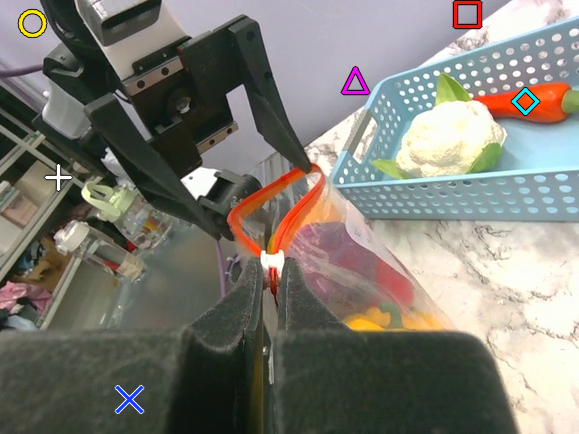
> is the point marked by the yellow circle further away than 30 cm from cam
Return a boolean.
true
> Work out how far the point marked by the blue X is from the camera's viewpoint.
3.1 cm
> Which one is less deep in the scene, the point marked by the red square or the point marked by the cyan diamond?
the point marked by the cyan diamond
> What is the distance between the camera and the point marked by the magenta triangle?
71.9 cm
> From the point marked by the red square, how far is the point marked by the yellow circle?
78.6 cm
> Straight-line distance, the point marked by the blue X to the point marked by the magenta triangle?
76.3 cm
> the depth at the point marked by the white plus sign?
233.5 cm
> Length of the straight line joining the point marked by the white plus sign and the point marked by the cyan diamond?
265.9 cm
